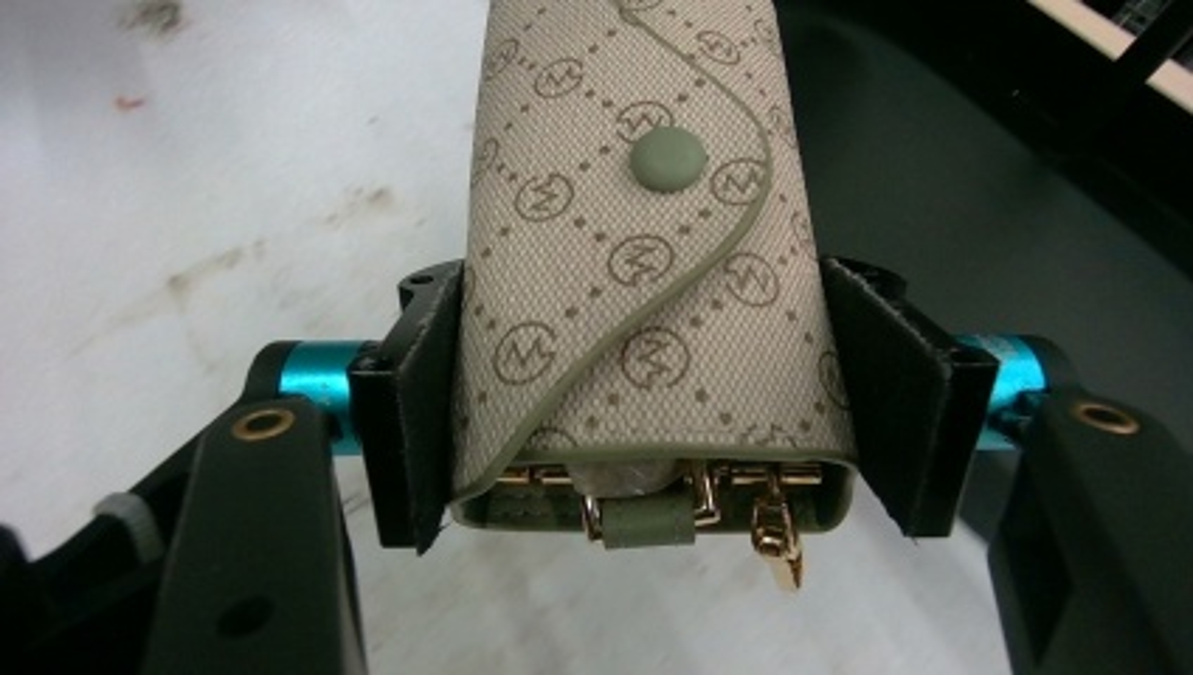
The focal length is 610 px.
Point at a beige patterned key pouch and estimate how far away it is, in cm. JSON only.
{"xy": [648, 369], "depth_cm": 7.7}
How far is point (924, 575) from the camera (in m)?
0.156
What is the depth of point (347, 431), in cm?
7.9
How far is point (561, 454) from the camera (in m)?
0.076
